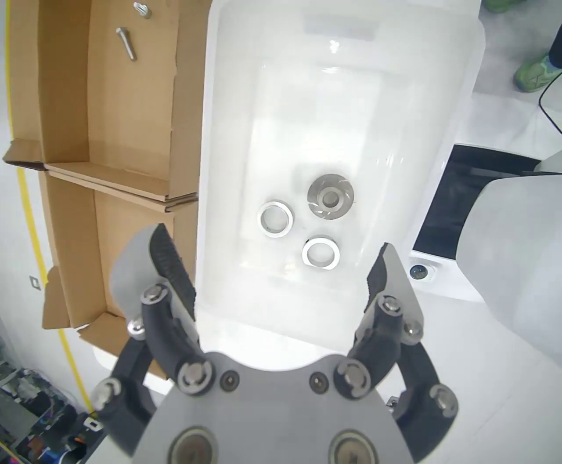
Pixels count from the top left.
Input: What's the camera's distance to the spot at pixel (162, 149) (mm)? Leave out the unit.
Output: 293
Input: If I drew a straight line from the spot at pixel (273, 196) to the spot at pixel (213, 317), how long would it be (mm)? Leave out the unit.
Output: 245
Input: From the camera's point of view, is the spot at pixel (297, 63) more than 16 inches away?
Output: no
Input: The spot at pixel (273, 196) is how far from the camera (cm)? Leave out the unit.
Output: 28.1
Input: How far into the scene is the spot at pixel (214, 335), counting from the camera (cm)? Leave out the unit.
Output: 38.7
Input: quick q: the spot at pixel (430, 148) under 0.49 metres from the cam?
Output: yes
